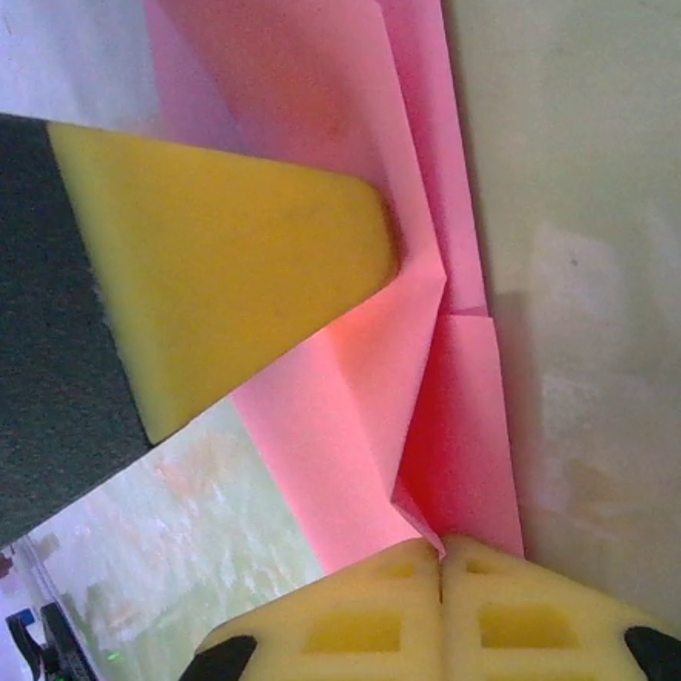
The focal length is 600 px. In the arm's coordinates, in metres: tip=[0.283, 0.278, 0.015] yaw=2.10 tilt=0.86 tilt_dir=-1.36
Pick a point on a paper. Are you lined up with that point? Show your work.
Paper: at (466, 426)
Spot straight below the gripper: (459, 557)
Offset right in the image ≈ 0.004 m
Offset up in the image ≈ 0.023 m
Image right, in the arm's axes = (cos(yaw), sin(yaw)) = (cos(2.10), sin(2.10)) = (-0.505, 0.863)
Image up, in the arm's axes = (-sin(yaw), cos(yaw)) = (-0.863, -0.505)
Move = offset right × image right + offset up × image up = 0.004 × (-0.505, 0.863) + 0.023 × (-0.863, -0.505) = (-0.022, -0.008) m
Goal = tip + move = (0.283, 0.278) + (-0.022, -0.008) = (0.261, 0.270) m
Length of the move = √((-0.022)² + (-0.008)²) = 0.023 m
Lined up (within 0.02 m)? 0.023 ≥ 0.02, so no
